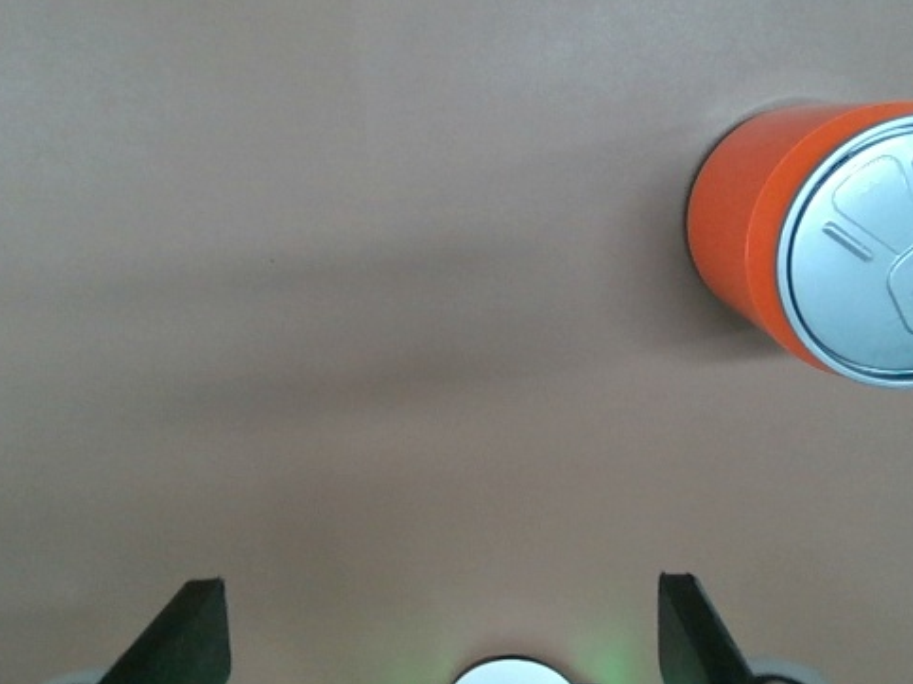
Projected onto the approach axis, the distance from the fingertips to the can comes to 26.5 cm.
The end effector points straight at the can after shifting 23.7 cm right and 8.0 cm up.
